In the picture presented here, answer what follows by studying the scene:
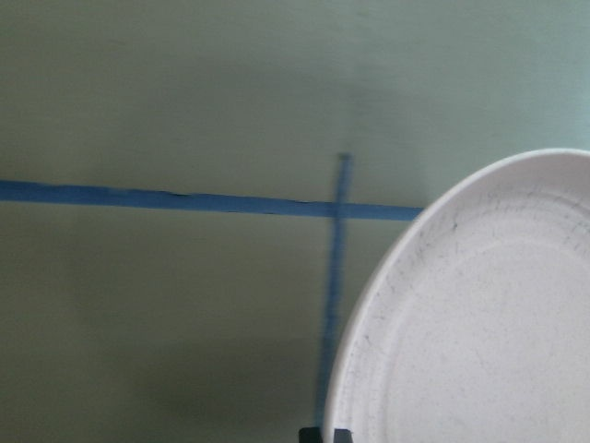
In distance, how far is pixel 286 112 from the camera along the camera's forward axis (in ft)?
0.88

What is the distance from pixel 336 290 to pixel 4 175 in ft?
0.65

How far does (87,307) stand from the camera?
228mm

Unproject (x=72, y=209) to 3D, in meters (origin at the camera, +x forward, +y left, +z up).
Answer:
(0.224, 0.116, 0.007)

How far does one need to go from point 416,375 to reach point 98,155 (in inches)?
7.63

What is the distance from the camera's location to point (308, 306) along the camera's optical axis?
27.9 cm

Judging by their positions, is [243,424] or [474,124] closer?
[243,424]

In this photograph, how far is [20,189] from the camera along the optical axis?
0.703ft

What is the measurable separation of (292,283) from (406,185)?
108 millimetres

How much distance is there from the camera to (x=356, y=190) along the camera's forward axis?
0.29m

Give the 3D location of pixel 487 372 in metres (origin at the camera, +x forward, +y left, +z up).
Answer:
(0.206, -0.092, -0.071)

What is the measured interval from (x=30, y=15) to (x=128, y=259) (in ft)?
0.43

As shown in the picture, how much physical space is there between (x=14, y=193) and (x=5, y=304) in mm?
56

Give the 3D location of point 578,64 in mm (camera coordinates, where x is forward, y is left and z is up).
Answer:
(368, -244, 138)

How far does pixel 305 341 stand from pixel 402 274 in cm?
11.4

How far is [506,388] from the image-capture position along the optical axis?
0.21 metres

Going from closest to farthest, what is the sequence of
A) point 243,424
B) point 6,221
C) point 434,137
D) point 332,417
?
point 332,417 → point 6,221 → point 243,424 → point 434,137

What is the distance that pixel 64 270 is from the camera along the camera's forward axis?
8.80 inches

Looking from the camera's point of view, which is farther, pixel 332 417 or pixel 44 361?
pixel 44 361

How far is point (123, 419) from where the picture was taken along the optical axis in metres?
0.24

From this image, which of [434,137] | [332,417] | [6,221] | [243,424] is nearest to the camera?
[332,417]

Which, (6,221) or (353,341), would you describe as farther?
(6,221)

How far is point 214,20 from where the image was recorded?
249mm
